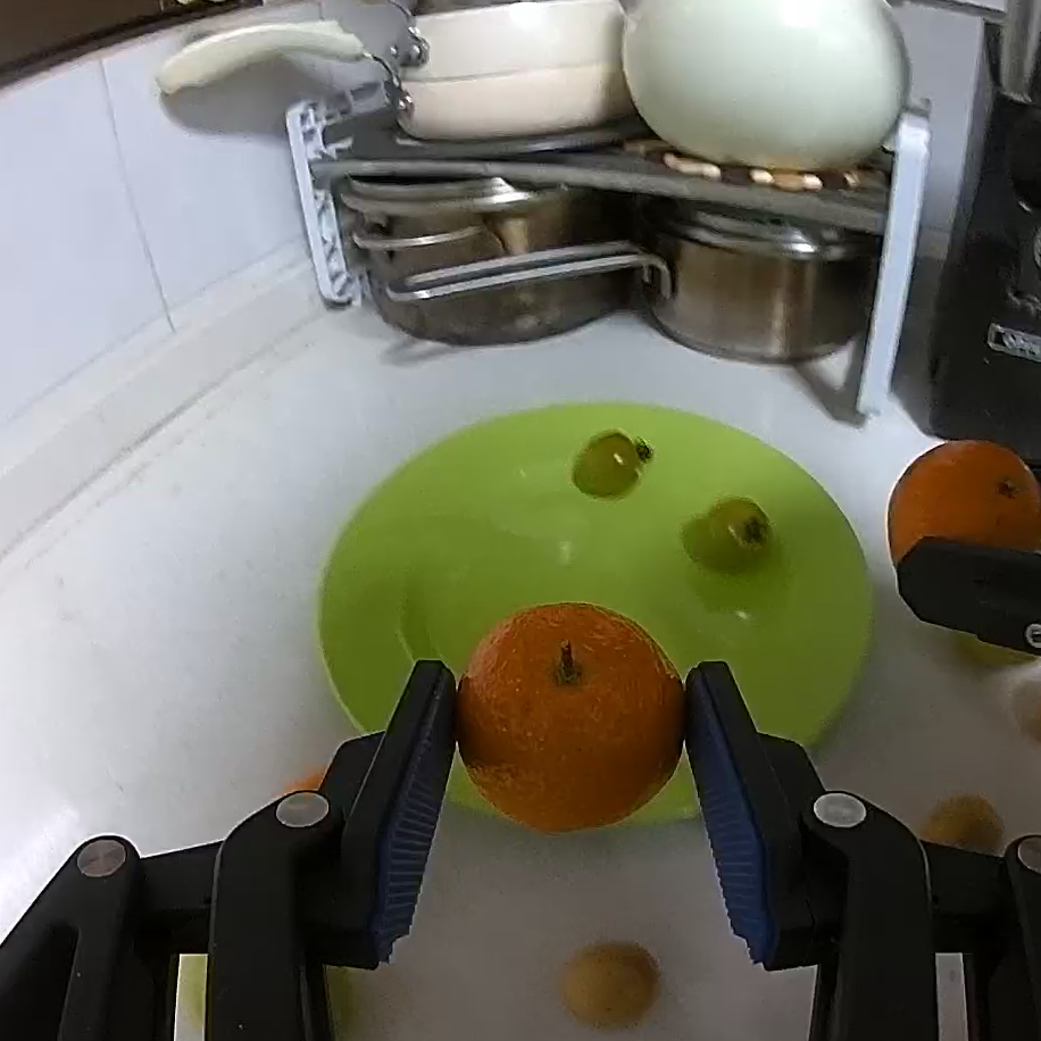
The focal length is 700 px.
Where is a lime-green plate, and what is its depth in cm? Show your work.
Position in the image: (479, 532)
Endpoints: (327, 562), (867, 578)
Apparent span = √((867 - 327)² + (578 - 562)²) = 540 px
Real span ≈ 22.3 cm
Depth = focal length × real span / apparent span = 700 × 22.3 / 540 = 28.9 cm
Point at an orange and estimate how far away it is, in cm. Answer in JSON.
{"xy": [567, 696], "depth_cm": 10.5}
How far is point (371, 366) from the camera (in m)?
0.448
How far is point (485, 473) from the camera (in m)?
0.335
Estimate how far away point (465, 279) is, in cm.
37.8
